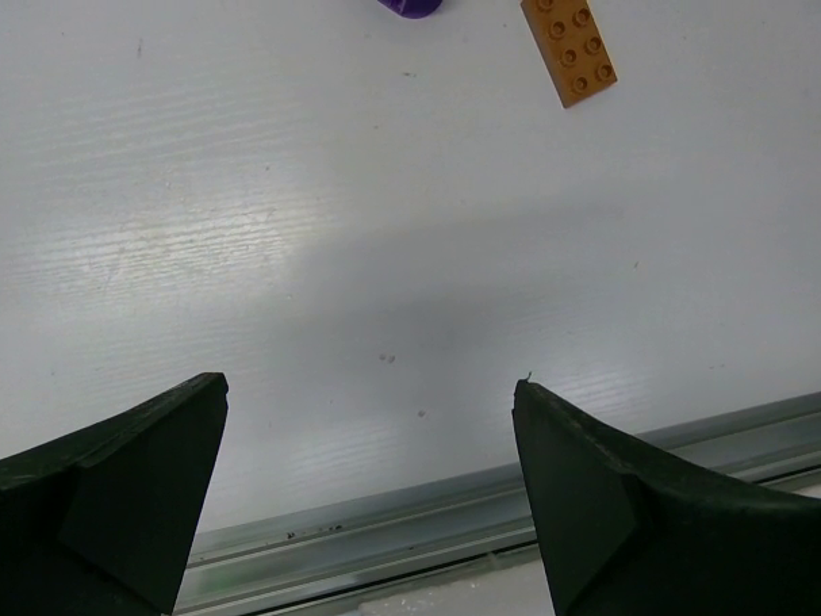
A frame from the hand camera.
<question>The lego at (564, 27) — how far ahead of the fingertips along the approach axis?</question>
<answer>The forward distance from the fingertips along the gripper's axis to the lego at (564, 27) is 230 mm.</answer>
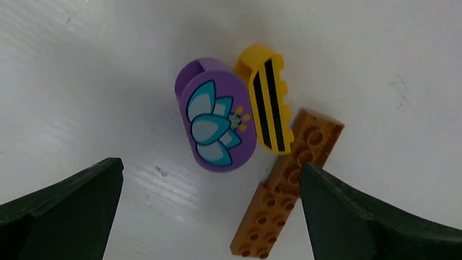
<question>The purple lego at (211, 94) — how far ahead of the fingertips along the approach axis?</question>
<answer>The forward distance from the fingertips along the gripper's axis to the purple lego at (211, 94) is 45 mm.</answer>
